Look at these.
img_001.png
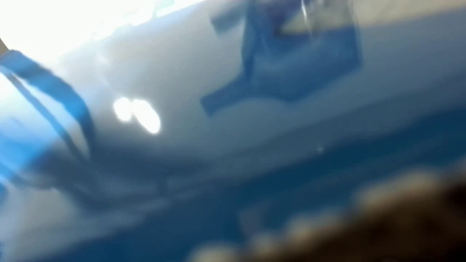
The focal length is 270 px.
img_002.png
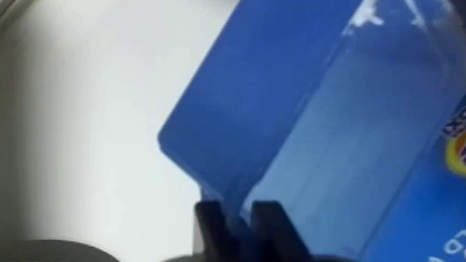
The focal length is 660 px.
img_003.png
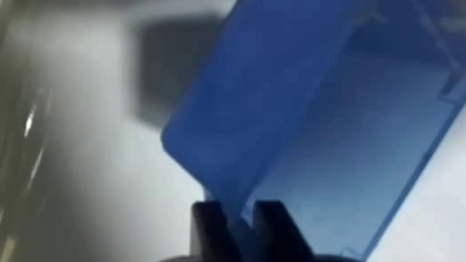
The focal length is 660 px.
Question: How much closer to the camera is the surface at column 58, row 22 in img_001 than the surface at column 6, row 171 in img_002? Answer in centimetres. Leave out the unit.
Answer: 11.5

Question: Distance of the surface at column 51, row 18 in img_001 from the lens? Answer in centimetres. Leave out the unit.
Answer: 21.8

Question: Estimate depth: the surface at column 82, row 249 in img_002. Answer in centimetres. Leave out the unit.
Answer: 36.3

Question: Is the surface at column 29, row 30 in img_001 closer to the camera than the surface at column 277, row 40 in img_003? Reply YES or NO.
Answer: NO.

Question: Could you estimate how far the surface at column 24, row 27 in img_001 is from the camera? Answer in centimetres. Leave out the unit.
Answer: 21.8

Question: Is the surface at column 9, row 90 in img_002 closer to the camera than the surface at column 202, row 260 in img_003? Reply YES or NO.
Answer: NO.

